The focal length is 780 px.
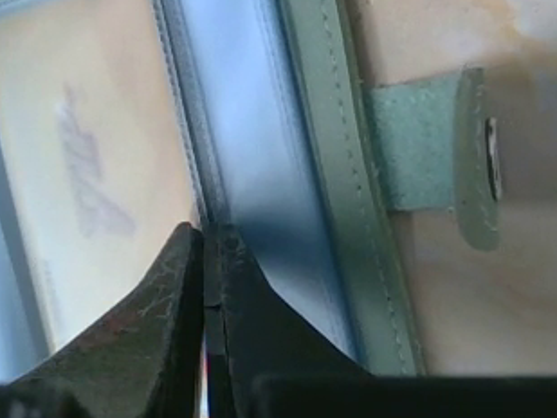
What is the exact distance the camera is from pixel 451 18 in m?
0.124

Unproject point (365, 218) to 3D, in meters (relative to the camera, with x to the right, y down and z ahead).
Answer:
(0.014, 0.001, 0.135)

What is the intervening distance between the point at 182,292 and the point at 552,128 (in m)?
0.061

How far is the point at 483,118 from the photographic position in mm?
125

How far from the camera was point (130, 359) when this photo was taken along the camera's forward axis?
0.085 metres

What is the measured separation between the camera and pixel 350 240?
13.8cm

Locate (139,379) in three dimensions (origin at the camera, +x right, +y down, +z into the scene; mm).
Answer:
(-14, 17, 78)

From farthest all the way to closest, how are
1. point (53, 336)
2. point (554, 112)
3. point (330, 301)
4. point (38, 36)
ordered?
1. point (53, 336)
2. point (38, 36)
3. point (330, 301)
4. point (554, 112)

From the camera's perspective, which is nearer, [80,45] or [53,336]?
[80,45]

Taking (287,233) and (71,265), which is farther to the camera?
(71,265)

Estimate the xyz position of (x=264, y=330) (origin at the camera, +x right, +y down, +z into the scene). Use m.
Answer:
(-0.002, 0.014, 0.094)

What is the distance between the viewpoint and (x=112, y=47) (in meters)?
0.153

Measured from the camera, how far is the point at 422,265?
138mm

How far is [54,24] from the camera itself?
6.33 inches

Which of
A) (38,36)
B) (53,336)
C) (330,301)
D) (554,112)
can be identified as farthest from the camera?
(53,336)

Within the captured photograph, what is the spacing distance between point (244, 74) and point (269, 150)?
1.4 centimetres

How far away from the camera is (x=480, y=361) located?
0.450 feet

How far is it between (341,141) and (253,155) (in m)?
0.017

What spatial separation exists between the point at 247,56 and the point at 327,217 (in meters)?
0.032

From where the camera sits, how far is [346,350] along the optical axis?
143mm

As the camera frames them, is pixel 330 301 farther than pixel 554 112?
Yes

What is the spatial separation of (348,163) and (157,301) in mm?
46

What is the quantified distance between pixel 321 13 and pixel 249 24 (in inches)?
0.51
